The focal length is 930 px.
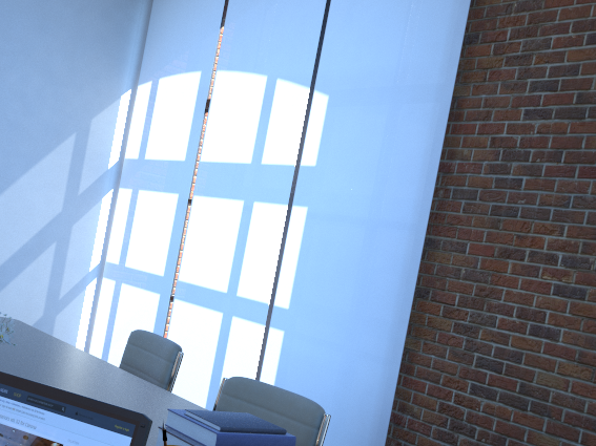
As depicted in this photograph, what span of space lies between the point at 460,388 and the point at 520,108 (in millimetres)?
1366

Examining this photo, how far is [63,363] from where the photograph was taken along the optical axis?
3.50 metres

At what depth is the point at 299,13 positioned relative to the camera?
6.03 m

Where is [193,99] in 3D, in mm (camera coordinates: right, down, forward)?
(-769, -912, 6981)

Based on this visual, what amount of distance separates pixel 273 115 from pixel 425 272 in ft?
5.86

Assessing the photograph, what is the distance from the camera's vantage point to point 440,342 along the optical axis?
459 centimetres

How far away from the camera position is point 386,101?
5.16 m

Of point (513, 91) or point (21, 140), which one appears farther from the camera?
point (21, 140)

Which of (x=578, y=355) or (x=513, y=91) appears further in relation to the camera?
(x=513, y=91)

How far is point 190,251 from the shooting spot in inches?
261

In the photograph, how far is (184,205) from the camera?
22.4 feet

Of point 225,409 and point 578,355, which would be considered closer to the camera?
point 225,409

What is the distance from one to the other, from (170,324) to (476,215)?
9.46ft

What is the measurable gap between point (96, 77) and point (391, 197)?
11.9 ft

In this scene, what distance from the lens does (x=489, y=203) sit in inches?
177

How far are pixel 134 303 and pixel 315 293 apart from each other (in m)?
2.31

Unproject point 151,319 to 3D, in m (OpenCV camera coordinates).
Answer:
(-1.09, 0.72, 6.93)

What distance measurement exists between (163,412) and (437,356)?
6.72 ft

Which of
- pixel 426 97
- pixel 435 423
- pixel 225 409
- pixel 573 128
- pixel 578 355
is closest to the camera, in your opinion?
pixel 225 409

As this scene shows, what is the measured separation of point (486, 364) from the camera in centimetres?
433

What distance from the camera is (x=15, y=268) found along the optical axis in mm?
7431

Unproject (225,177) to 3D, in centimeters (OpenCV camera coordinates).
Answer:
(-50, -31, 641)

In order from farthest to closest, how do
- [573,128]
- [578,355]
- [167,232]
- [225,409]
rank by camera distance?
[167,232], [573,128], [578,355], [225,409]
